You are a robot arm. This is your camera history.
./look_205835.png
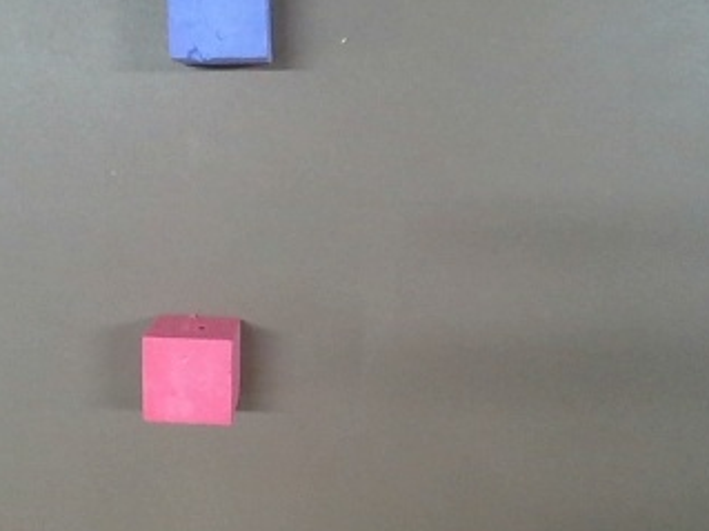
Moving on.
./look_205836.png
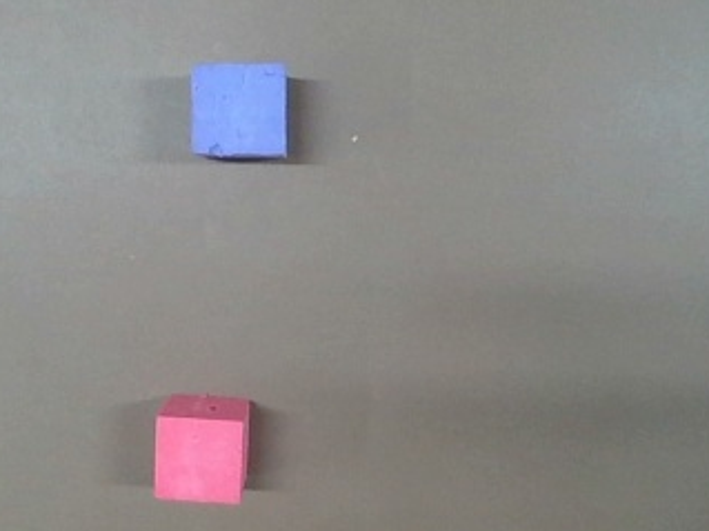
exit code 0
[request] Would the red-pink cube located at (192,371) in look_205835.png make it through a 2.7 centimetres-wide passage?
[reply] no
